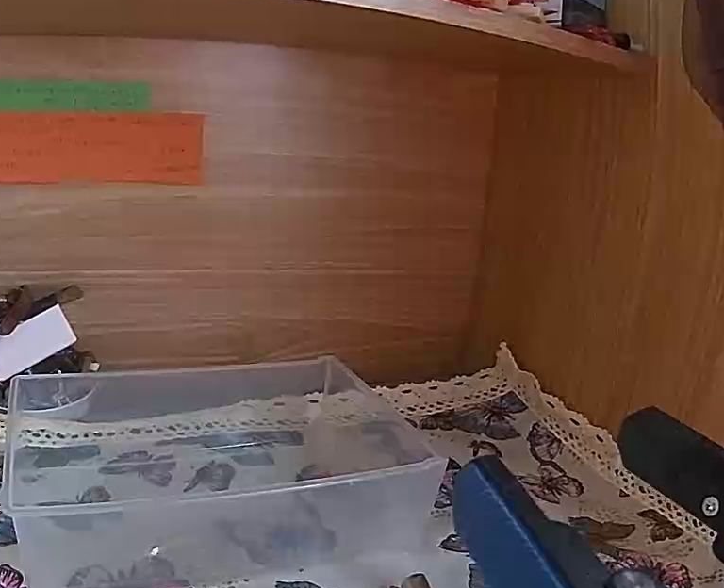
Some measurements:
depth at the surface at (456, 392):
22.7 inches
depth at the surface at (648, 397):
17.4 inches
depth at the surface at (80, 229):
17.8 inches
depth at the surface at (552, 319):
21.4 inches
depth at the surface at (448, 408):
22.1 inches
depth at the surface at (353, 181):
21.9 inches
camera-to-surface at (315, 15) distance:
12.8 inches
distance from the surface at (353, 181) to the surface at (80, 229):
10.2 inches
